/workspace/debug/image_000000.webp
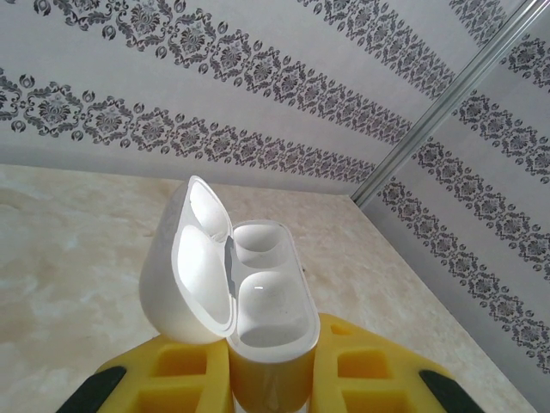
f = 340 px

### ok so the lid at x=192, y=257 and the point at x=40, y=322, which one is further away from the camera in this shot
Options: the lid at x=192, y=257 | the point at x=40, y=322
the point at x=40, y=322

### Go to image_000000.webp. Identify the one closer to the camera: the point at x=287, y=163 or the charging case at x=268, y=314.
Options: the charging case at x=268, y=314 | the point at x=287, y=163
the charging case at x=268, y=314

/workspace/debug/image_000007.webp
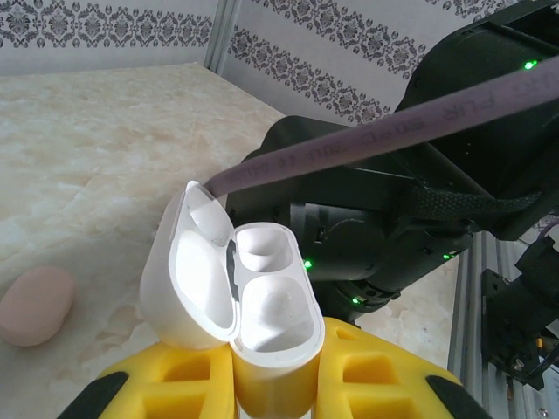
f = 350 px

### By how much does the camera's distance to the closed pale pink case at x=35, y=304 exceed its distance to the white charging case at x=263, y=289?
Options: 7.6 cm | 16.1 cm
16.1 cm

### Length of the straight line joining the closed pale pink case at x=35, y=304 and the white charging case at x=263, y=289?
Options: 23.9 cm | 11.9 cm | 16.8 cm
23.9 cm

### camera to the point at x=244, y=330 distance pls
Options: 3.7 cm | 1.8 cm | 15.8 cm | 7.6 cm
7.6 cm

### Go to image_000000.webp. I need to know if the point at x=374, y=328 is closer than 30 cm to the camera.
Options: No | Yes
No

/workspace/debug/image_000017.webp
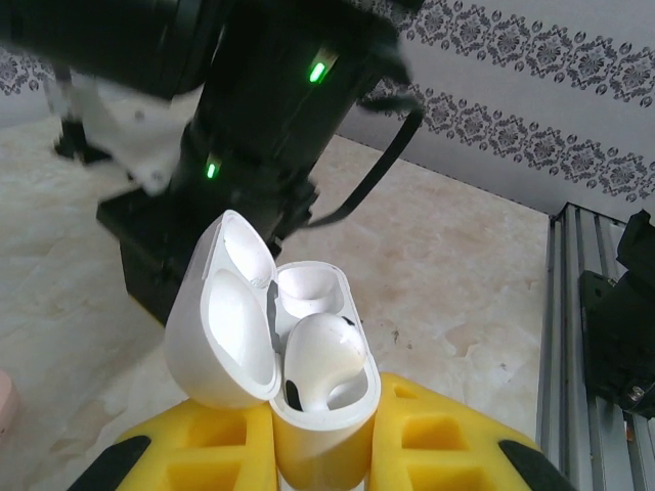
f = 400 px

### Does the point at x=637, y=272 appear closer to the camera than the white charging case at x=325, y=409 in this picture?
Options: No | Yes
No

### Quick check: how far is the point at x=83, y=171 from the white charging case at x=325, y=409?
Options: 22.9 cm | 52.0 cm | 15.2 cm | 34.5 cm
52.0 cm

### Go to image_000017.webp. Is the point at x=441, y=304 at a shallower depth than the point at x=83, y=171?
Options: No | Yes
Yes

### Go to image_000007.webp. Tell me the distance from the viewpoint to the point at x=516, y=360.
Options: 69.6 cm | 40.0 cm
40.0 cm

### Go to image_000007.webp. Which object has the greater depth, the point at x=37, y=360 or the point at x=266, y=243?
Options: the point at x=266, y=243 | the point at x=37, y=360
the point at x=37, y=360

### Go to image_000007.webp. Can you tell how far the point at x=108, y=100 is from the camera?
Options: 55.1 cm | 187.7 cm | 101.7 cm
55.1 cm

